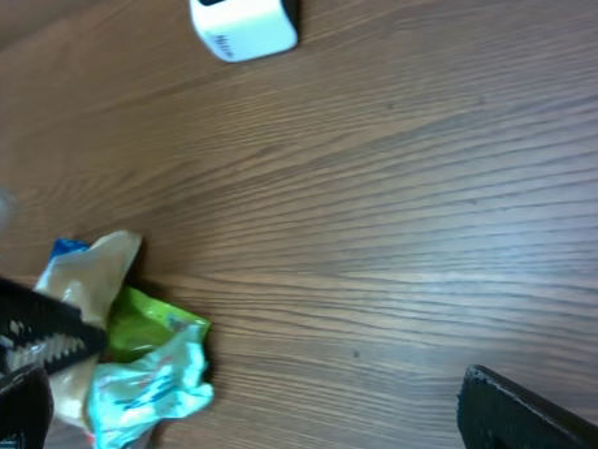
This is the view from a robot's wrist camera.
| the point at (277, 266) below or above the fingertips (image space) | above |
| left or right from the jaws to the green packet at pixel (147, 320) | left |
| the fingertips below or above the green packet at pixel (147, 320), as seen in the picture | below |
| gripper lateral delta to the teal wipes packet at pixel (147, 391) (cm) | left by 9.1 |
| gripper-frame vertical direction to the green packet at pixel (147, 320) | down |
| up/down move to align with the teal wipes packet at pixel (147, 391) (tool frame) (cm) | down by 20.2 |
